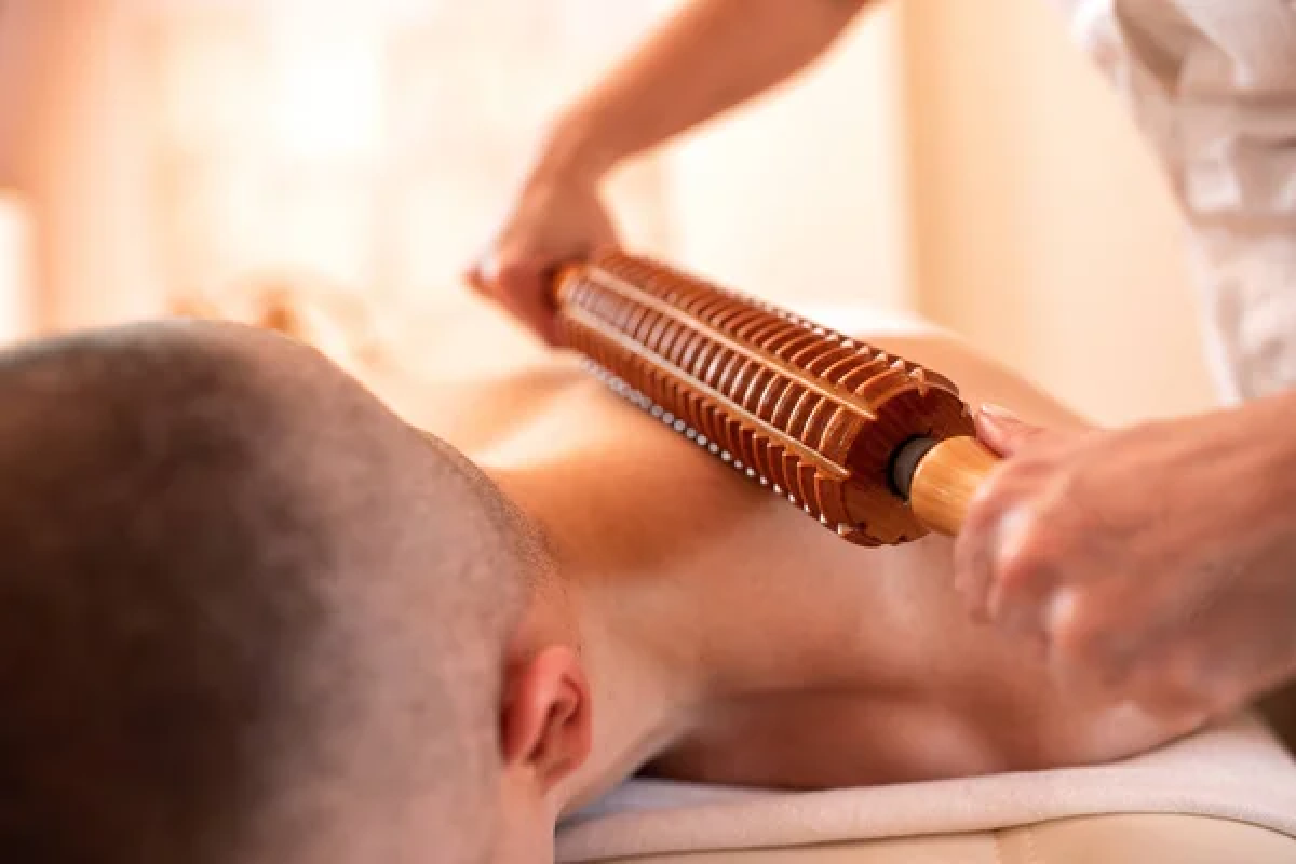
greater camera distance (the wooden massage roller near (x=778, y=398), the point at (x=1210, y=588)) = wooden massage roller near (x=778, y=398)
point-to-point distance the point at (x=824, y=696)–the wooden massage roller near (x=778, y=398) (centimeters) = 21
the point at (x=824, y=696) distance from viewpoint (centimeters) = 122
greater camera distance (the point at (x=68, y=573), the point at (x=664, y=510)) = point at (x=664, y=510)
